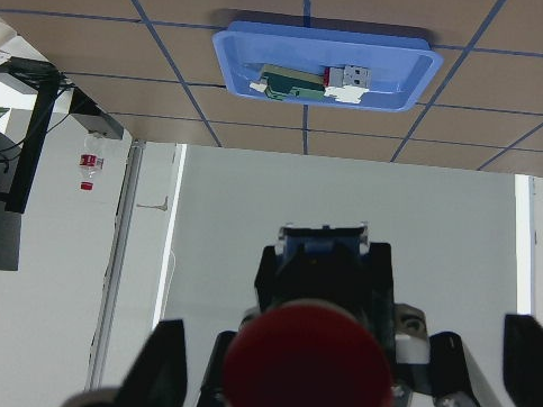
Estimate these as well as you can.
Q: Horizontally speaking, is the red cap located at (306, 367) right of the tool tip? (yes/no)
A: no
